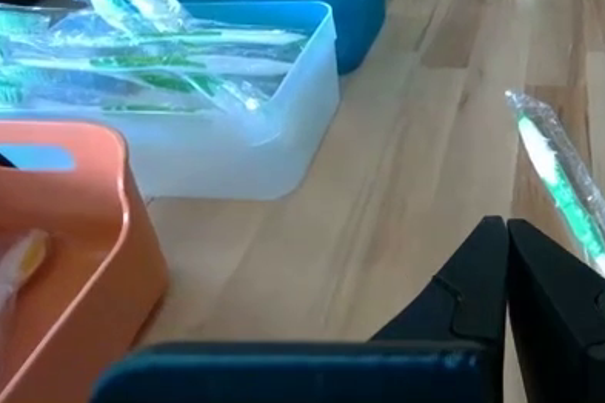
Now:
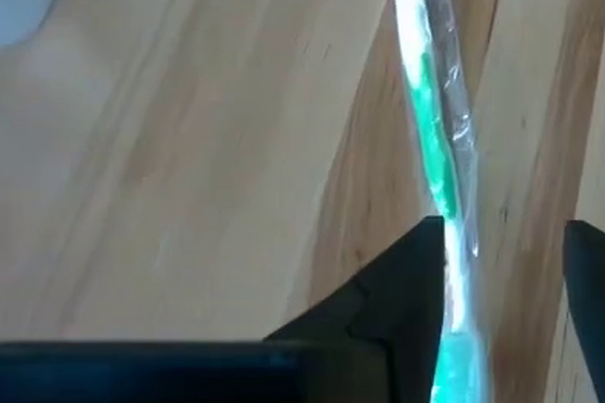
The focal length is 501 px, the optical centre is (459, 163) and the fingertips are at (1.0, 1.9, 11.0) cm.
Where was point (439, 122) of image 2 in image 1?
[576, 199]
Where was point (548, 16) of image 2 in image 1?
out of view
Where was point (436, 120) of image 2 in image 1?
[573, 199]
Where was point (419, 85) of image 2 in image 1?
[556, 183]
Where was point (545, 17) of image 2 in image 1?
out of view
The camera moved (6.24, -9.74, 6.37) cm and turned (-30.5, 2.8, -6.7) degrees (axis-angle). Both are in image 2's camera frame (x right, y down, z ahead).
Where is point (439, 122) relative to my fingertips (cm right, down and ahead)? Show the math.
Match in image 1: (576, 199)
Lens distortion: small
Corrected for the turn = (576, 199) rotated by (30.5, -2.8, 6.7) degrees = (572, -69)
Disparity in y = -69 − 122 = -191 px
Pixels from centre = -69 − 163 = -232 px
Depth = (focal length × move down − pixels from centre × move ahead) / disparity = (501 × (-9.74) − (-232) × 6.37) / (-191) = (-4879.74 − (-1477.84)) / (-191) = -3401.9 / (-191) = 17.8 cm
Right of the camera = (x − centre x) × depth / focal length = (439 − 459) × 17.8 / 501 = -0.7 cm
Down from the camera = (y − centre y) × depth / focal length = (122 − 163) × 17.8 / 501 = -1.5 cm
Offset = (right, down, depth) − fingertips = (-0.7, -1.5, 17.8) − (1.0, 1.9, 11.0) = (-1.7, -3.4, 6.8) cm
Would closing now pinch that exact spot? no
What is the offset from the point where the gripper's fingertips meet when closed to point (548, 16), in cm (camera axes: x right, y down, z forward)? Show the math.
Match in image 1: out of view, so can't triangulate
Depth by eye ≈ 20.7 cm
Right of the camera = (x − centre x) × depth / focal length = (548 − 459) × 20.7 / 501 = 3.7 cm
Down from the camera = (y − centre y) × depth / focal length = (16 − 163) × 20.7 / 501 = -6.1 cm
Offset = (right, down, depth) − fingertips = (3.7, -6.1, 20.7) − (1.0, 1.9, 11.0) = (2.7, -8.0, 9.7) cm
Would closing now pinch that exact spot? no
